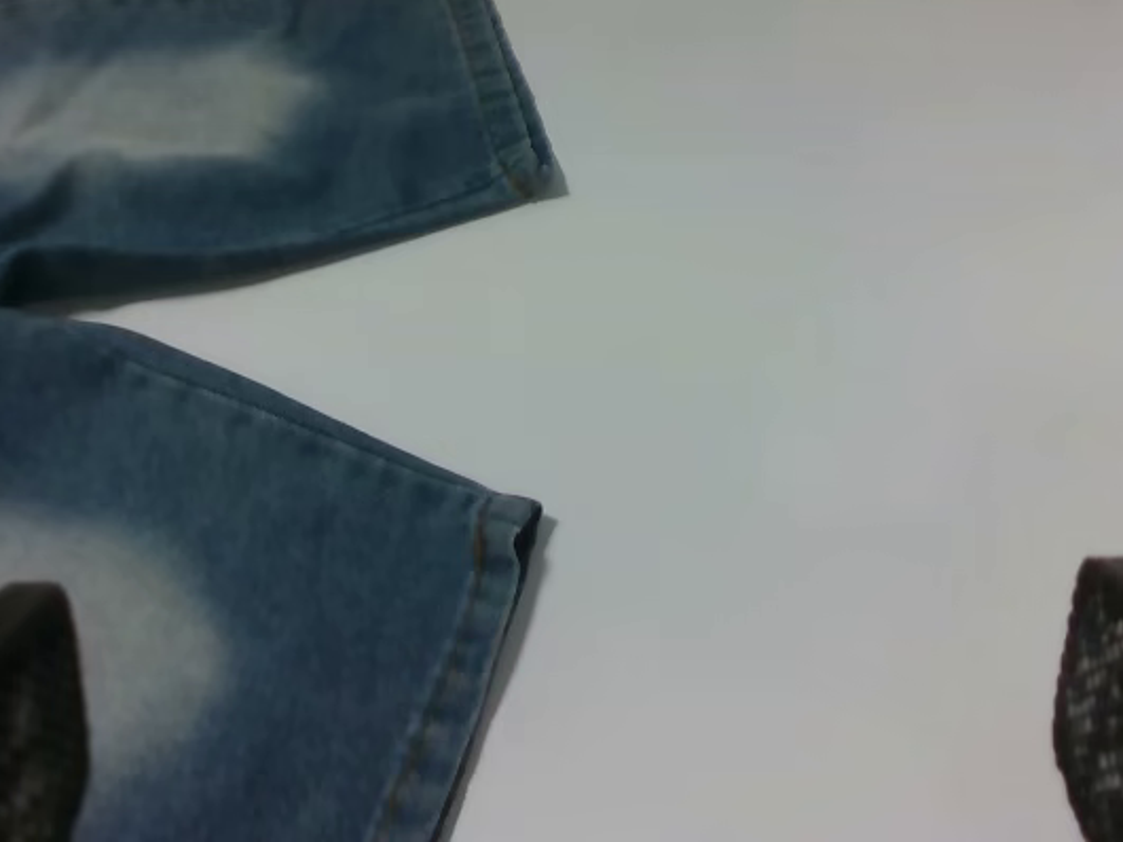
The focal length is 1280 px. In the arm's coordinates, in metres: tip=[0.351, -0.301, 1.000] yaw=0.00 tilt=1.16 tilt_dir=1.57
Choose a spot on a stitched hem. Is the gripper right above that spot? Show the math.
Stitched hem: at (419, 794)
Spot straight below the gripper: below the picture
Offset right in the picture: about -0.028 m
Offset up in the picture: about 0.100 m
Picture right, in the arm's axes = (cos(yaw), sin(yaw)) = (cos(0.00), sin(0.00)) = (1.000, 0.000)
Picture up, in the arm's axes = (-sin(yaw), cos(yaw)) = (0.000, 1.000)
Move = offset right * picture right + offset up * picture up = -0.028 * (1.000, 0.000) + 0.100 * (0.000, 1.000) = (-0.028, 0.100) m
New position = tip + move = (0.351, -0.301) + (-0.028, 0.100) = (0.323, -0.201) m
Length of the move = sqrt((-0.028)^2 + 0.100^2) = 0.104 m
Lined up (within 0.02 m)? 0.104 >= 0.02, so no
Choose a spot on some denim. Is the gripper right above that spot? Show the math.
Denim: at (292, 589)
Spot straight below the gripper: below the picture
Offset right in the picture: about -0.071 m
Offset up in the picture: about 0.165 m
Picture right, in the arm's axes = (cos(yaw), sin(yaw)) = (cos(0.00), sin(0.00)) = (1.000, 0.000)
Picture up, in the arm's axes = (-sin(yaw), cos(yaw)) = (0.000, 1.000)
Move = offset right * picture right + offset up * picture up = -0.071 * (1.000, 0.000) + 0.165 * (0.000, 1.000) = (-0.071, 0.165) m
New position = tip + move = (0.351, -0.301) + (-0.071, 0.165) = (0.280, -0.136) m
Length of the move = sqrt((-0.071)^2 + 0.165^2) = 0.180 m
Lined up (within 0.02 m)? 0.180 >= 0.02, so no
